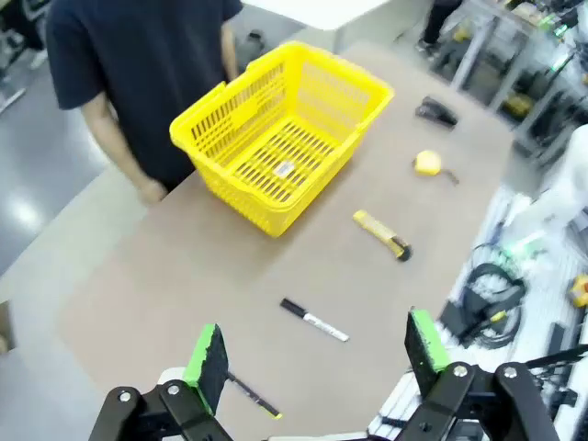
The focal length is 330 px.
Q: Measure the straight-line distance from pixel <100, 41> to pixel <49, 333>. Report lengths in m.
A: 1.47
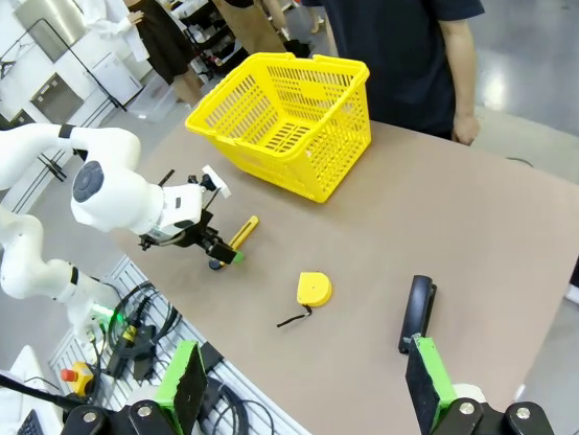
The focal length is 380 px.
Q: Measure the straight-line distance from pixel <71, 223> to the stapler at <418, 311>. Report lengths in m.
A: 3.33
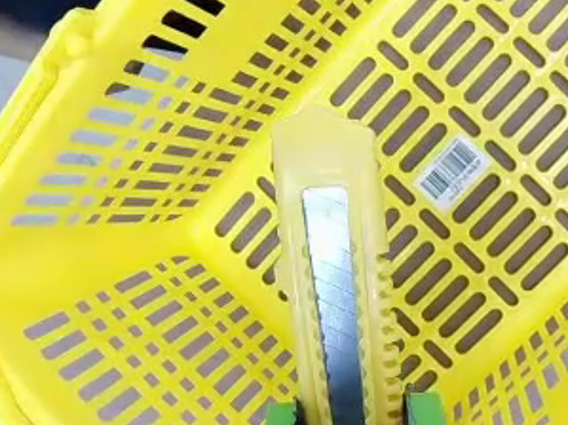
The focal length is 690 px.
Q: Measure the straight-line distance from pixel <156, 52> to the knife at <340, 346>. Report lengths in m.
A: 0.17
